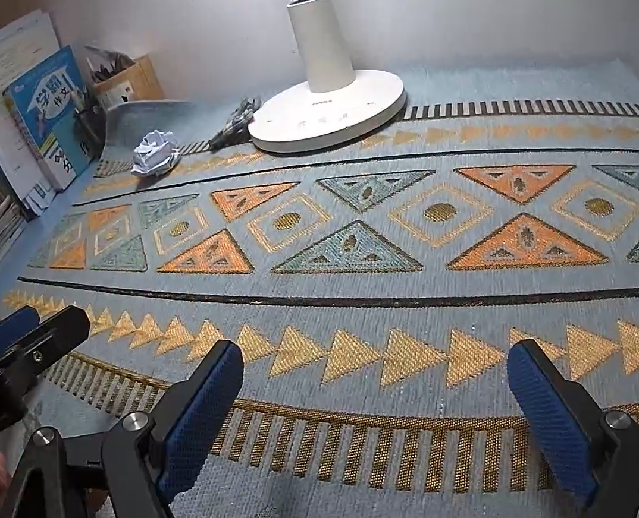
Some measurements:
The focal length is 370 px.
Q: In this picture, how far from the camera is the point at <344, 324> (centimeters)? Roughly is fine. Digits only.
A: 17
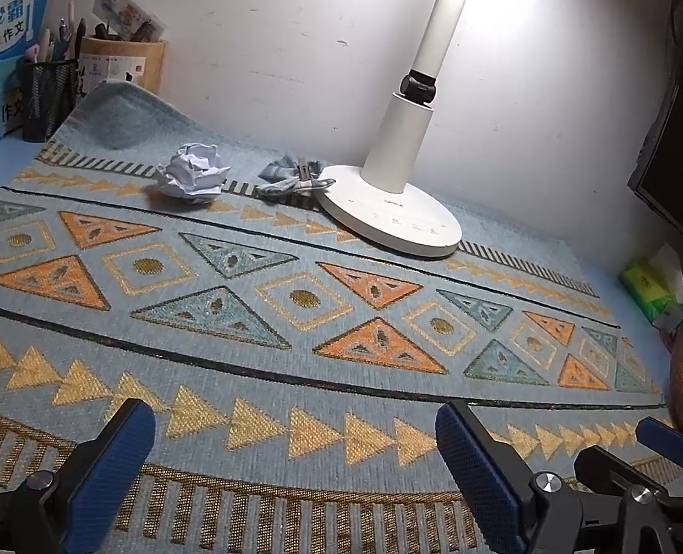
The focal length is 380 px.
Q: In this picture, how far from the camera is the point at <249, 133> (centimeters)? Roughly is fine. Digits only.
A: 40
